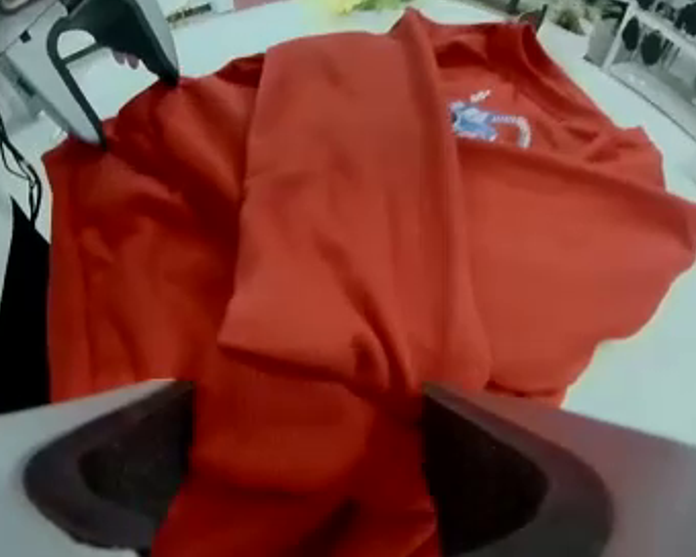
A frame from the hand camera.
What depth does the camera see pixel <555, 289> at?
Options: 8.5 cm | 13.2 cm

13.2 cm

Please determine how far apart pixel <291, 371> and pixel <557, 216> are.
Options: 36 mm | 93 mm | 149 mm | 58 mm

149 mm

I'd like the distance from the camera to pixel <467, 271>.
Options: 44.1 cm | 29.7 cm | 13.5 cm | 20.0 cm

13.5 cm

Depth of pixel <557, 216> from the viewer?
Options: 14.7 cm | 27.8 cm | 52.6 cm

14.7 cm

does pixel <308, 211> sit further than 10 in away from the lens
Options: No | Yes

No

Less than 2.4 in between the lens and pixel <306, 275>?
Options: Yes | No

No

